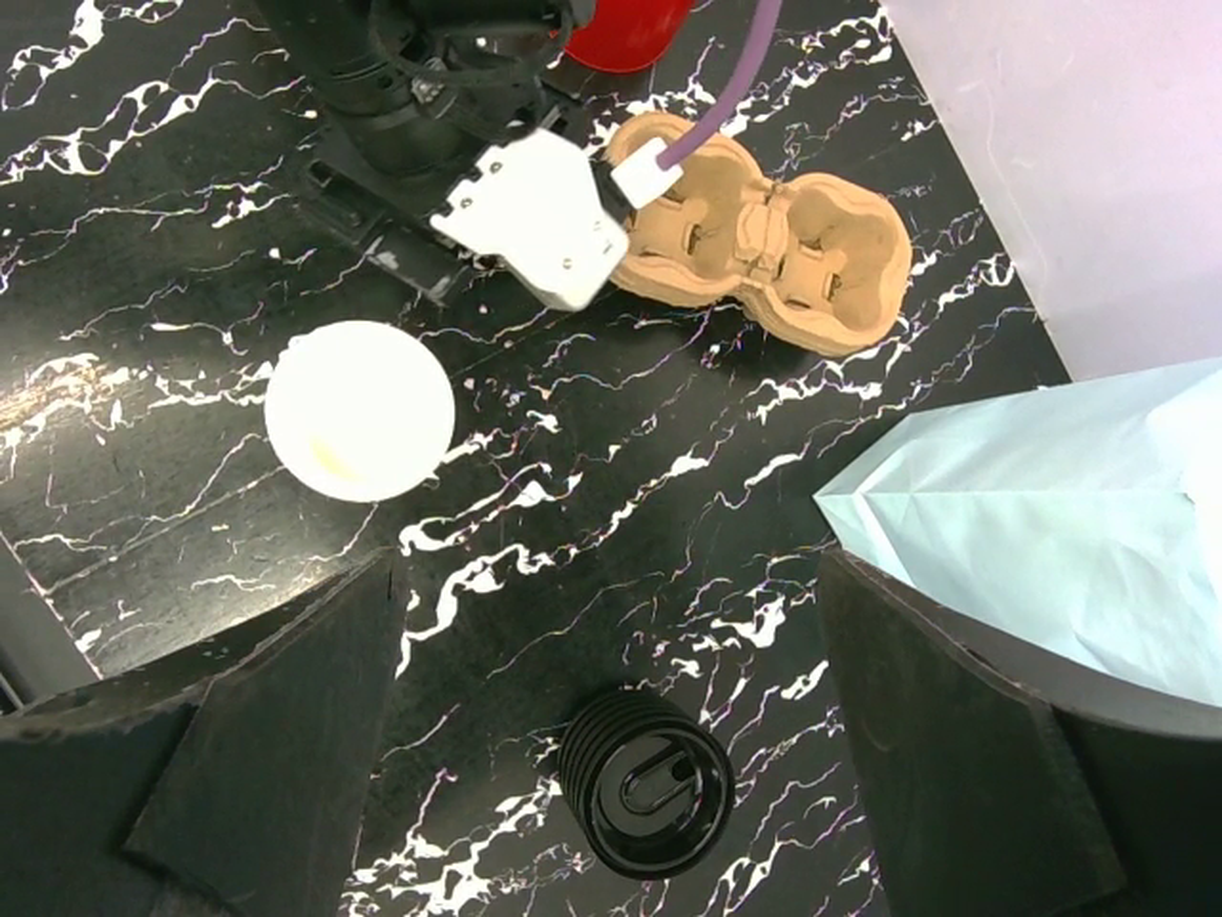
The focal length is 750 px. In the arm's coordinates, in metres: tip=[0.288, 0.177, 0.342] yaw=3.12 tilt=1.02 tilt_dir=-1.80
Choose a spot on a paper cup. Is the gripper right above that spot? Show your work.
Paper cup: at (358, 409)
Where the gripper would land: (443, 555)
Error right in the image ≈ -0.052 m
Error up in the image ≈ 0.071 m
Image right, in the arm's axes = (cos(yaw), sin(yaw)) = (cos(3.12), sin(3.12)) = (-1.000, 0.022)
Image up, in the arm's axes = (-sin(yaw), cos(yaw)) = (-0.022, -1.000)
Move = error right · image right + error up · image up = -0.052 · (-1.000, 0.022) + 0.071 · (-0.022, -1.000) = (0.050, -0.072) m
New position = tip + move = (0.288, 0.177) + (0.050, -0.072) = (0.338, 0.105) m
Length of the move = √(0.050² + (-0.072)²) = 0.088 m
Lined up (within 0.02 m)? 0.088 ≥ 0.02, so no
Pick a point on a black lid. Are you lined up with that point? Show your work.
Black lid: at (646, 778)
Where the gripper would land: (443, 555)
Error right in the image ≈ 0.110 m
Error up in the image ≈ -0.128 m
Image right, in the arm's axes = (cos(yaw), sin(yaw)) = (cos(3.12), sin(3.12)) = (-1.000, 0.022)
Image up, in the arm's axes = (-sin(yaw), cos(yaw)) = (-0.022, -1.000)
Move = error right · image right + error up · image up = 0.110 · (-1.000, 0.022) + (-0.128) · (-0.022, -1.000) = (-0.107, 0.130) m
New position = tip + move = (0.288, 0.177) + (-0.107, 0.130) = (0.181, 0.307) m
Length of the move = √((-0.107)² + 0.130²) = 0.168 m
Lined up (within 0.02 m)? 0.168 ≥ 0.02, so no
